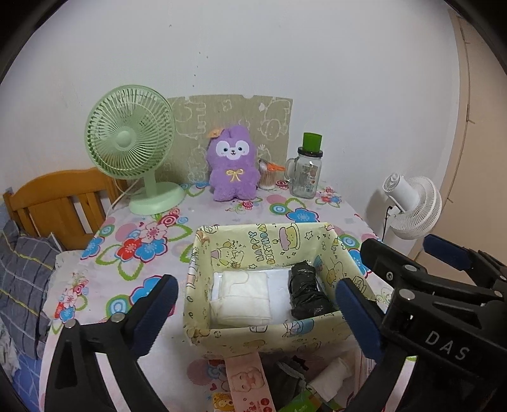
[request] What vertical direction in the picture is the yellow-green cartoon-print box at (266, 245) from the green lid, up or down?
A. up
B. down
[reply] B. down
[request] Imagine someone sliding the green desk fan over to the green lid. Right or left, in the image?
A. right
B. left
[reply] A. right
[request] Getting the white cloth at (241, 304) to the green desk fan means moving it which way on screen, right or left?
A. left
B. right
[reply] A. left
[request] I need the purple plush toy at the green lid. Do I move it left or right in the picture?
A. right
B. left
[reply] A. right
